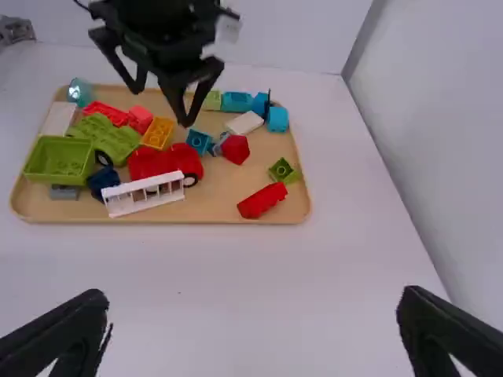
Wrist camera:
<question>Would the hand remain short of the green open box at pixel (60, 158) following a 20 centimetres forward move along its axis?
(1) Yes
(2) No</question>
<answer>1</answer>
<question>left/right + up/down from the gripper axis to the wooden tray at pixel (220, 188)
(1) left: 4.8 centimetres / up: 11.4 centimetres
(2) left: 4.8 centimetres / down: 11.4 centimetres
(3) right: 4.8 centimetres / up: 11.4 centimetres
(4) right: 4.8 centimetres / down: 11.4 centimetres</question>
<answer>2</answer>
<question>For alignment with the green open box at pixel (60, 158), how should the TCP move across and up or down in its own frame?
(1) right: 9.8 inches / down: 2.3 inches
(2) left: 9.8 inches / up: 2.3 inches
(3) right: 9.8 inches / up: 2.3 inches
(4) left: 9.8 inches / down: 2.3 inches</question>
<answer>4</answer>
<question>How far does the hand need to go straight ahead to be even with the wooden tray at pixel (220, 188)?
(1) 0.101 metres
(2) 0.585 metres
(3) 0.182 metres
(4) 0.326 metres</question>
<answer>4</answer>
